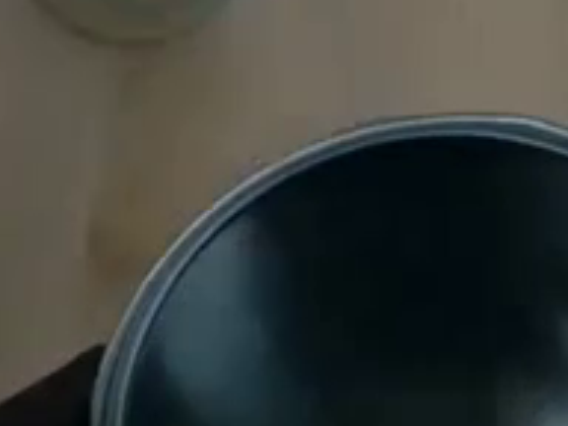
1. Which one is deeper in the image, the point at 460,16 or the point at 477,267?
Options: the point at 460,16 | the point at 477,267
the point at 460,16
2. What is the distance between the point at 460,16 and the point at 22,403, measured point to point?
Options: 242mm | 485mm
242mm
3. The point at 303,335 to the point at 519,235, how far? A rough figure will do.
21mm
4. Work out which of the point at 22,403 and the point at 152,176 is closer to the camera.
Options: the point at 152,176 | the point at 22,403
the point at 22,403
